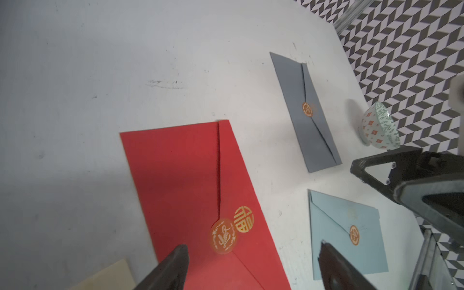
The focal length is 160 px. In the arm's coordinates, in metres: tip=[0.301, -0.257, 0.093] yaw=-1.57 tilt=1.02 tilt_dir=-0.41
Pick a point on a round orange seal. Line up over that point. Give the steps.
Round orange seal: pixel (223, 235)
Going straight down, the gripper lands at: (201, 242)
Gap right in the image ~ 0.022 m
Gap up in the image ~ 0.006 m
Image right, in the arm's axes = (cos(yaw), sin(yaw)) = (cos(-1.57), sin(-1.57)) = (0.001, -1.000)
Image up, in the arm's axes = (-sin(yaw), cos(yaw)) = (1.000, 0.001)
Move = gap right * image right + gap up * image up = 0.022 * (0.001, -1.000) + 0.006 * (1.000, 0.001) = (0.006, -0.022) m
Goal = tip + move = (0.301, -0.257) + (0.006, -0.022) = (0.307, -0.279) m
Distance to move = sqrt(0.006**2 + (-0.022)**2) = 0.023 m
Lined up before the move (within 0.02 m)? 0.023 >= 0.02, so no
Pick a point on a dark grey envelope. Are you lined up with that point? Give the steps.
Dark grey envelope: pixel (321, 156)
Going straight down, the gripper lands at: (201, 242)
Gap right in the image ~ 0.211 m
Gap up in the image ~ 0.130 m
Image right, in the arm's axes = (cos(yaw), sin(yaw)) = (cos(-1.57), sin(-1.57)) = (0.001, -1.000)
Image up, in the arm's axes = (-sin(yaw), cos(yaw)) = (1.000, 0.001)
Move = gap right * image right + gap up * image up = 0.211 * (0.001, -1.000) + 0.130 * (1.000, 0.001) = (0.130, -0.211) m
Goal = tip + move = (0.301, -0.257) + (0.130, -0.211) = (0.431, -0.468) m
Distance to move = sqrt(0.130**2 + (-0.211)**2) = 0.248 m
Lined up (within 0.02 m)? 0.248 >= 0.02, so no
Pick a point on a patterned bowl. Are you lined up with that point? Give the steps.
Patterned bowl: pixel (377, 130)
Going straight down, the gripper lands at: (201, 242)
Gap right in the image ~ 0.363 m
Gap up in the image ~ 0.207 m
Image right, in the arm's axes = (cos(yaw), sin(yaw)) = (cos(-1.57), sin(-1.57)) = (0.001, -1.000)
Image up, in the arm's axes = (-sin(yaw), cos(yaw)) = (1.000, 0.001)
Move = gap right * image right + gap up * image up = 0.363 * (0.001, -1.000) + 0.207 * (1.000, 0.001) = (0.207, -0.363) m
Goal = tip + move = (0.301, -0.257) + (0.207, -0.363) = (0.508, -0.620) m
Distance to move = sqrt(0.207**2 + (-0.363)**2) = 0.418 m
Lined up (within 0.02 m)? 0.418 >= 0.02, so no
